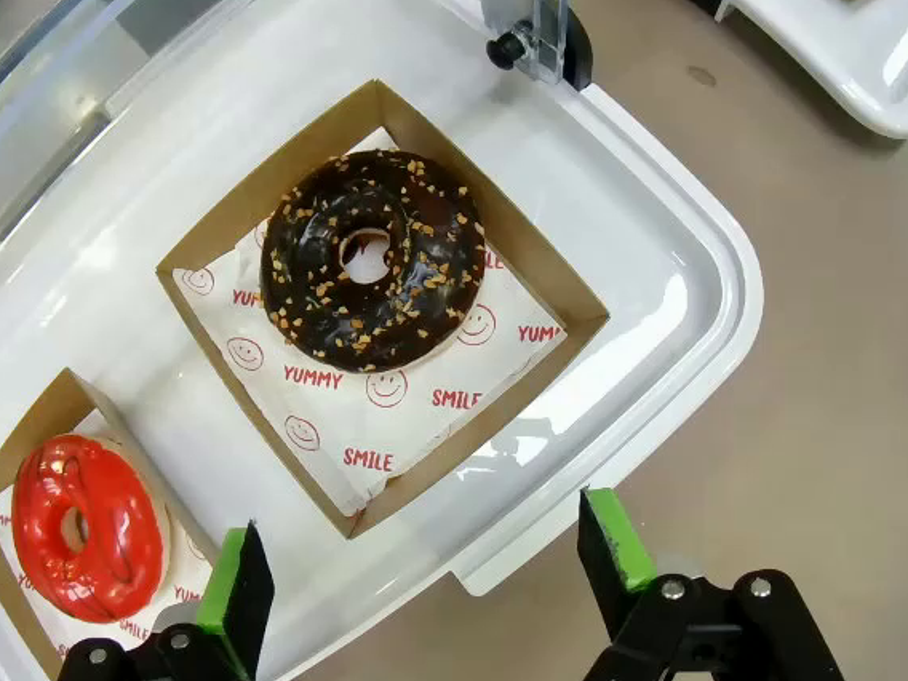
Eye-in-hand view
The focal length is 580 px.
1. Width of the donut at (354, 326) greater than 12 centimetres? Yes or no?
no
2. narrower than 8 centimetres, the box at (371, 107)? Yes or no?
no
3. How far are the box at (371, 107) and the donut at (354, 326) from each other?
approx. 10 centimetres
